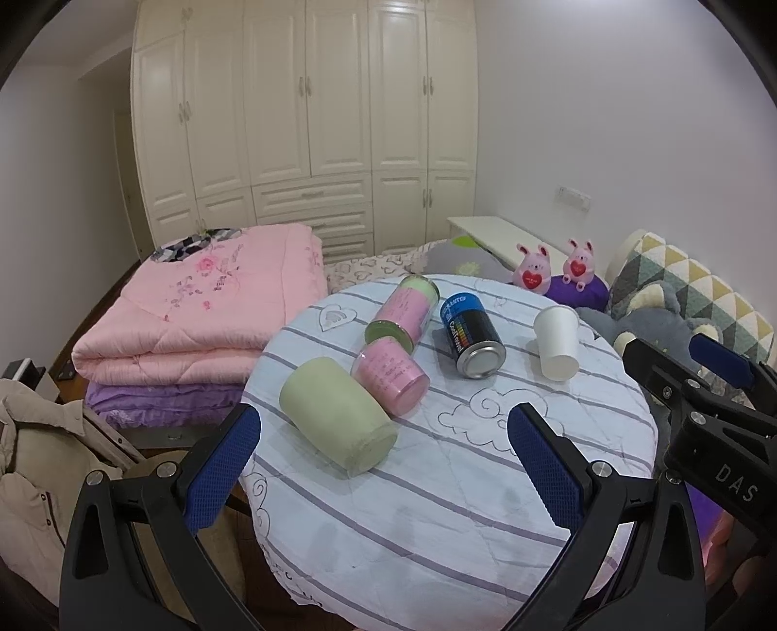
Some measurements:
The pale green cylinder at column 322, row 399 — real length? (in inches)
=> 4.6 inches
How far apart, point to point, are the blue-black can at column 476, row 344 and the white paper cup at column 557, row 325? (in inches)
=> 5.0 inches
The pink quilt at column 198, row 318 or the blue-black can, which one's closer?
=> the blue-black can
